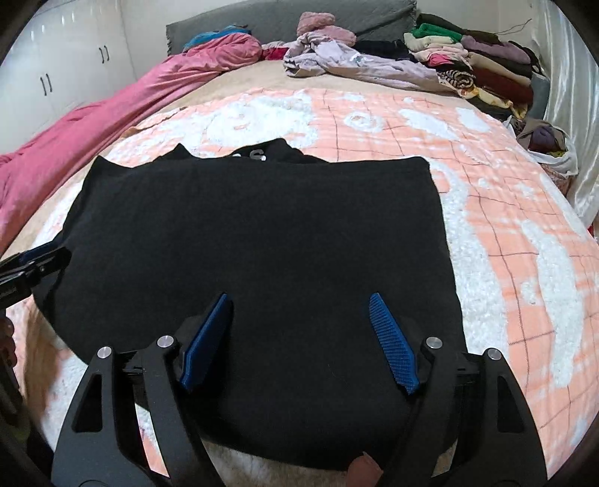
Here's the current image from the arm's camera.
The estimated depth of the spot at pixel column 194, row 374 from the camera is 63 millimeters.
The distance from the spot at pixel column 268, row 361 to the spot at pixel column 173, row 63 is 1149 millimeters.
Checking the spot at pixel column 173, row 63 against the spot at pixel column 462, row 153, the farther from the camera turns out to be the spot at pixel column 173, row 63.
